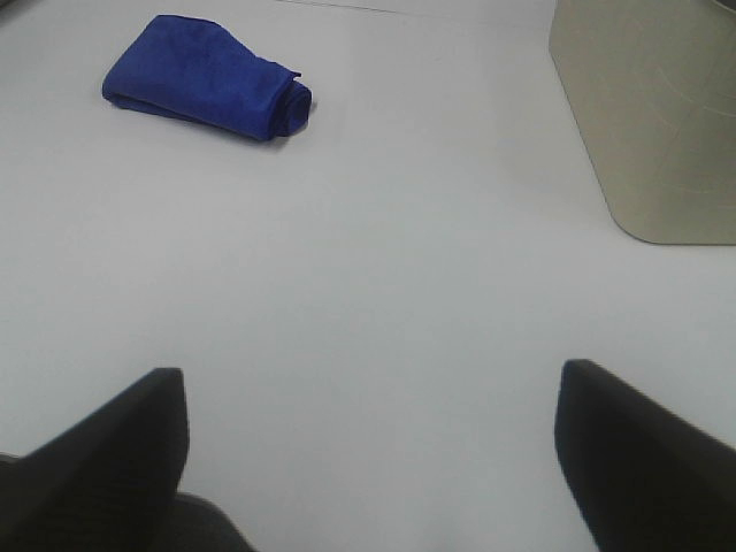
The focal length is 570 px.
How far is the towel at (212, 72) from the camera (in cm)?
52.4
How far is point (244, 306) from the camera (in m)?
0.395
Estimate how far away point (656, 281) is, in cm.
39.8
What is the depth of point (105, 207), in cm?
44.8
